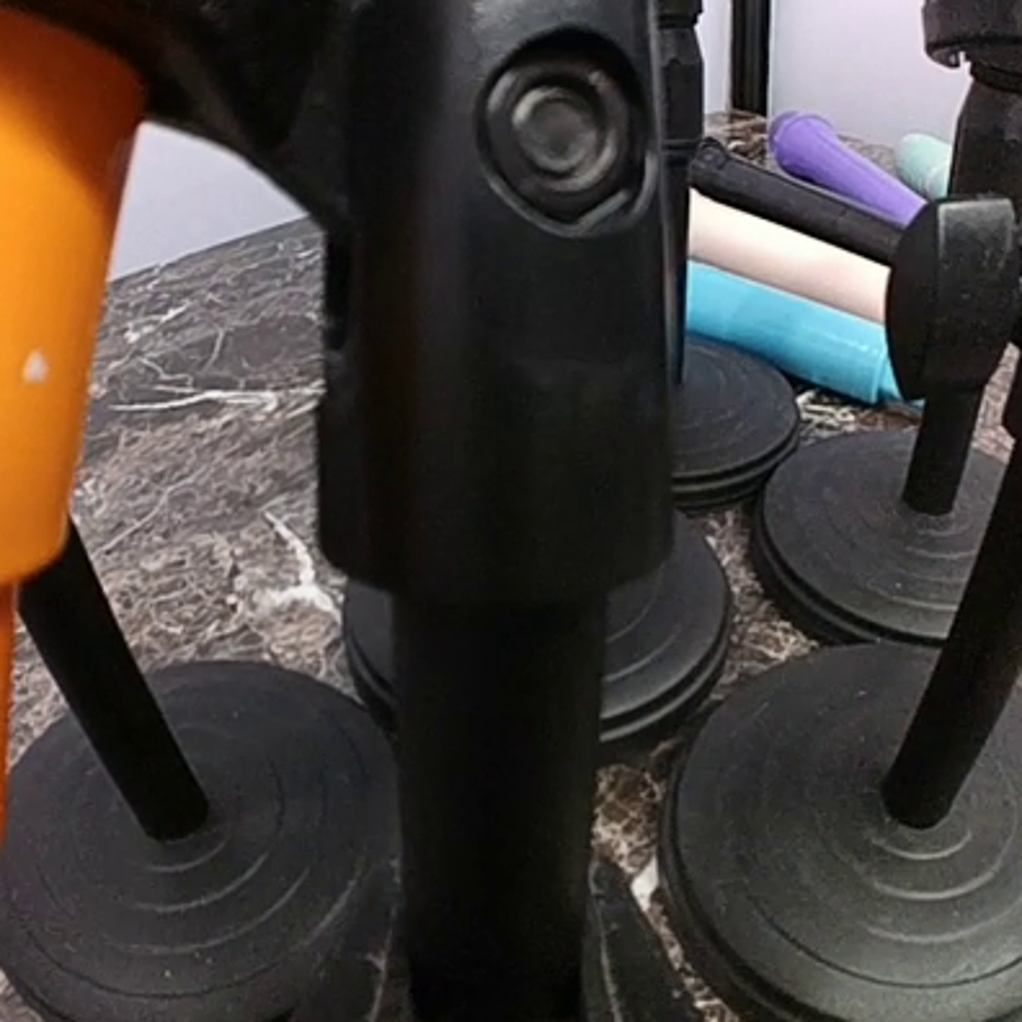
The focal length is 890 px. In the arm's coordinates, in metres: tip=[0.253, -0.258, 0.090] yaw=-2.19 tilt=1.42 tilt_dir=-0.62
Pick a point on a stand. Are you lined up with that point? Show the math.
Stand: at (200, 819)
Spot straight below the gripper: (494, 899)
Gap right in the image ≈ -0.068 m
Gap up in the image ≈ 0.056 m
Image right, in the arm's axes = (cos(yaw), sin(yaw)) = (cos(-2.19), sin(-2.19)) = (-0.580, -0.814)
Image up, in the arm's axes = (-sin(yaw), cos(yaw)) = (0.814, -0.580)
Move = gap right · image right + gap up · image up = -0.068 · (-0.580, -0.814) + 0.056 · (0.814, -0.580) = (0.085, 0.023) m
New position = tip + move = (0.253, -0.258) + (0.085, 0.023) = (0.338, -0.235) m
Distance to move = √(0.085² + 0.023²) = 0.088 m
Lined up (within 0.02 m)? 0.088 ≥ 0.02, so no
